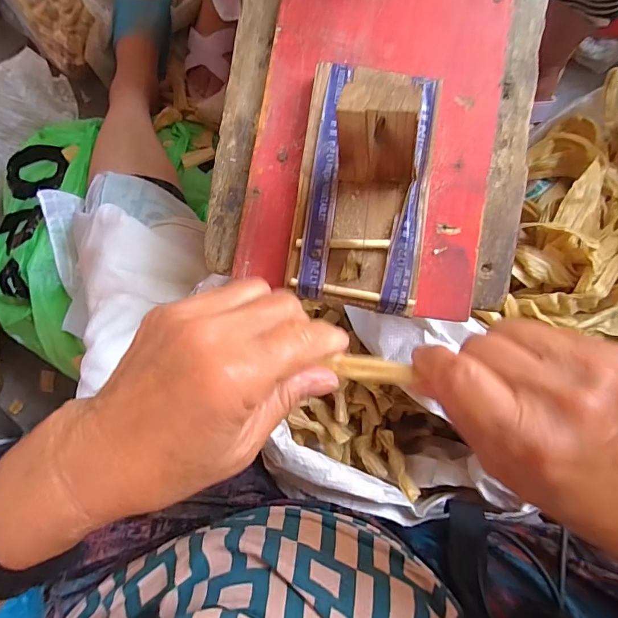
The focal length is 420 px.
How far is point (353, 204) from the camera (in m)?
0.213
